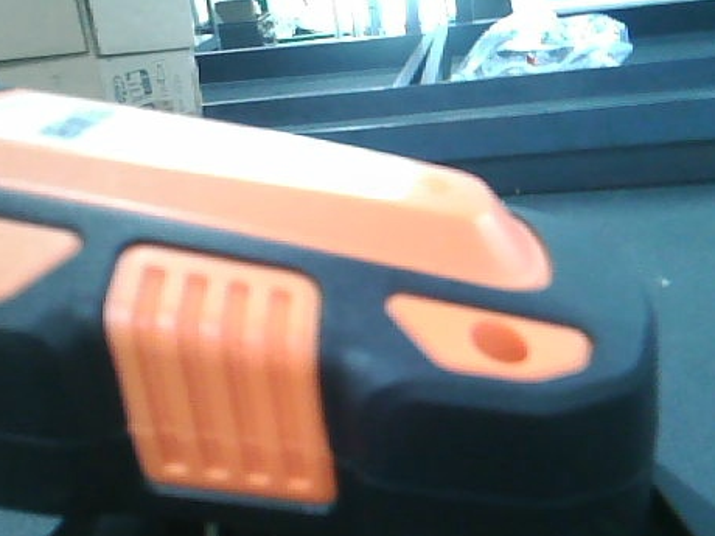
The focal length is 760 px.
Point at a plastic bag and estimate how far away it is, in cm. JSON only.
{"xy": [535, 42], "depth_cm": 135.7}
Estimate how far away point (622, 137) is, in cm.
68.3
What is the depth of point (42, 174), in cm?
7.5
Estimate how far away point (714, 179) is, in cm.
68.9
